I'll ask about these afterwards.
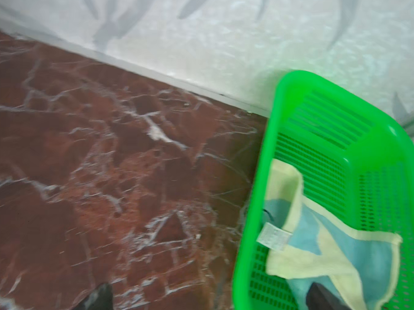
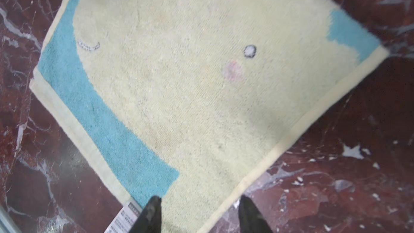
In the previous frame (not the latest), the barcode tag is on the right.
